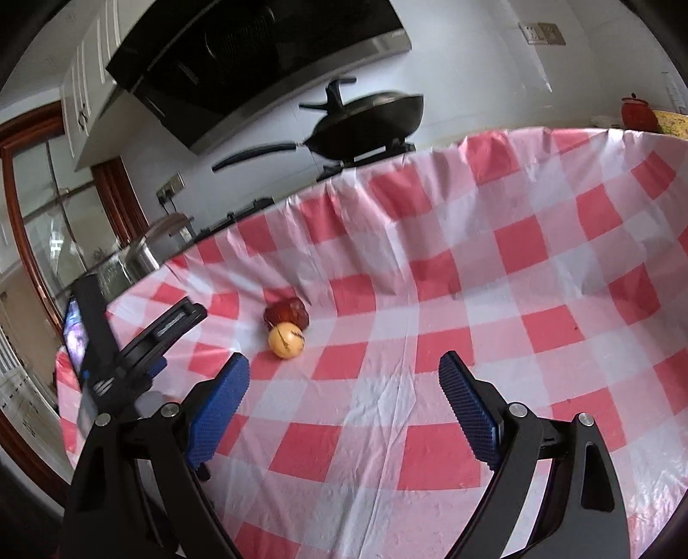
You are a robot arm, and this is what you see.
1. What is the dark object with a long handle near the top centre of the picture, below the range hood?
It is a black frying pan with a lid.
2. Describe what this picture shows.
A gripper with two open jaws faces a red-and-white checked cloth holding a dark red and a yellow round item, with a stove and cookware in a kitchen behind.
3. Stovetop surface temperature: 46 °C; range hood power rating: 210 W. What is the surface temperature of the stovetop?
The stovetop surface temperature is 46 °C.
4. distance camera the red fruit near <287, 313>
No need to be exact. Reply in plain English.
From the viewpoint of this photo, the red fruit near <287, 313> is 337 mm away.
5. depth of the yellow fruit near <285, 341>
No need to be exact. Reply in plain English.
From where the picture was taken, the yellow fruit near <285, 341> is about 303 mm away.
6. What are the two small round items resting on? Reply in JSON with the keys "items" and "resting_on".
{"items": "two small round items", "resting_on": "checked cloth"}
